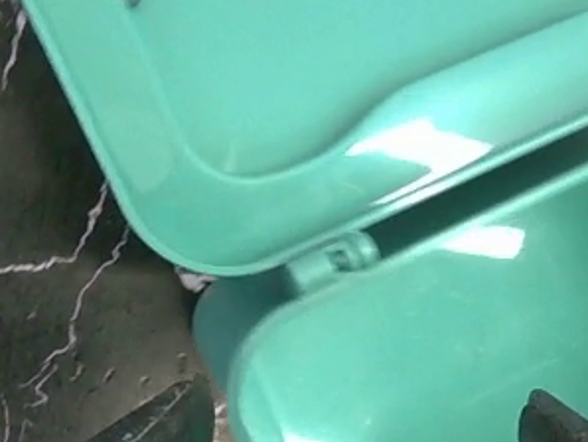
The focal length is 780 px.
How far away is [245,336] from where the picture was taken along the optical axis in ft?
0.566

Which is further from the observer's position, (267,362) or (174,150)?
(267,362)

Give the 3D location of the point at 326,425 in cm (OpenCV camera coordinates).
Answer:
(1.3, 8.1, 30.0)

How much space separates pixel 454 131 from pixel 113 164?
83mm

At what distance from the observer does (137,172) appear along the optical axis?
0.621 ft

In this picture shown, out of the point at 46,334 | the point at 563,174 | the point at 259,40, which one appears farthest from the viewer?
the point at 46,334

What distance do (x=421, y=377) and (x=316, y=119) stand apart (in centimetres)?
14.6

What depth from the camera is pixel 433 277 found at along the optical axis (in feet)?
1.012

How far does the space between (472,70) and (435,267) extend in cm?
12.0

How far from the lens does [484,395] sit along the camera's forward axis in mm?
315

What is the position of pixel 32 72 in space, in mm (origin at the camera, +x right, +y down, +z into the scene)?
(-87, -50, 277)

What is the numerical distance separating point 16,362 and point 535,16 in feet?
0.672

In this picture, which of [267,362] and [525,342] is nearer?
[267,362]

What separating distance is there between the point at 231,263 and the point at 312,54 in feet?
0.204

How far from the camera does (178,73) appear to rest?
0.676 feet

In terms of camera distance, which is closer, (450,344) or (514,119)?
(514,119)

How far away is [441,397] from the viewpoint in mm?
311

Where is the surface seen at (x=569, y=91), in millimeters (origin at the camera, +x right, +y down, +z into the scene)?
(72, -34, 199)

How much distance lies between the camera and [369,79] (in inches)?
8.16

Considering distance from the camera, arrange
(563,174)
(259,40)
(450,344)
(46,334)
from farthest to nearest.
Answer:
(450,344), (46,334), (259,40), (563,174)

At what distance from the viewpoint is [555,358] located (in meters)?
0.322

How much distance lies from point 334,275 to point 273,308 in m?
0.016

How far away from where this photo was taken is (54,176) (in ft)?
0.914
